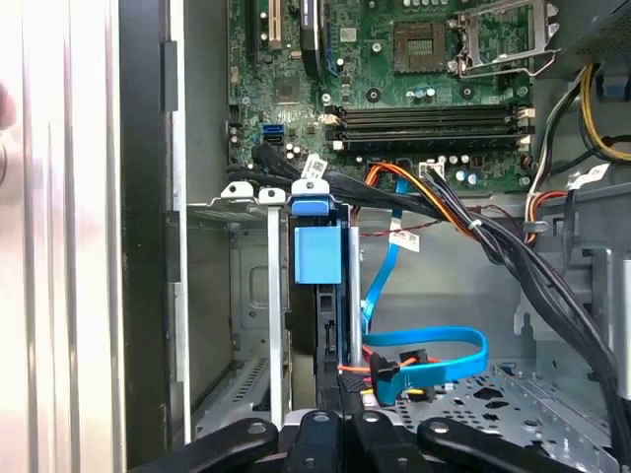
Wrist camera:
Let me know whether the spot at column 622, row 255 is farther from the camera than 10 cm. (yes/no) Yes
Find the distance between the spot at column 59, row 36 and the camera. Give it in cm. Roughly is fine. It's 36 cm away.
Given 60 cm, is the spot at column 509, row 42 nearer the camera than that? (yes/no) Yes
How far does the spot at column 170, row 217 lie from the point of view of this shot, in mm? It's 171 mm away.
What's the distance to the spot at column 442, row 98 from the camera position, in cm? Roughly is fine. It's roughly 31 cm from the lens.
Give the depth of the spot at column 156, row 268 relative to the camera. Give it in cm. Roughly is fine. Approximately 17 cm.
